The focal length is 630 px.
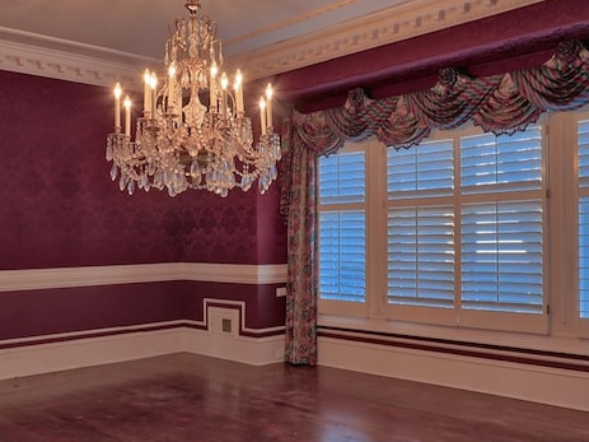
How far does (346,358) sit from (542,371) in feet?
5.80

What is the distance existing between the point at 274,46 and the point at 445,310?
2.70 metres

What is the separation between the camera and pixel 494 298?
5.02 metres

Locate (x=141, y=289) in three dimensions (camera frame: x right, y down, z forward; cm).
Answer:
(-158, 71, 645)

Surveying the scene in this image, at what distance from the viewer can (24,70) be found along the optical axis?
5.59m

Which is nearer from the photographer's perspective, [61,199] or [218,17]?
[218,17]

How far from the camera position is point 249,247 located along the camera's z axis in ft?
20.3

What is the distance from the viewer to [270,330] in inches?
243

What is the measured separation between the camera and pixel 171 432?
3948mm

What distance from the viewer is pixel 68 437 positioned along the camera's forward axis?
382 centimetres

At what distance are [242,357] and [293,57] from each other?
2.85 meters

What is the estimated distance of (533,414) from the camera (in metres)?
4.41

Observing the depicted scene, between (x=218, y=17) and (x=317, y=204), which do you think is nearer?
(x=218, y=17)

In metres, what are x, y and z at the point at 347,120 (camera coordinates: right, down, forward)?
(0.46, -0.88, 5.59)

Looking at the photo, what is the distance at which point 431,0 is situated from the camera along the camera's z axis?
460 centimetres

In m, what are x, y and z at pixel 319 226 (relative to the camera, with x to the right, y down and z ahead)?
(0.24, 0.05, 6.18)

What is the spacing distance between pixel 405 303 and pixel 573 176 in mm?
1709

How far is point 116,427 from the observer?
13.3 feet

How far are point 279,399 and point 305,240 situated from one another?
173 centimetres

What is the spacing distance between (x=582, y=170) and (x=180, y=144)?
9.88ft
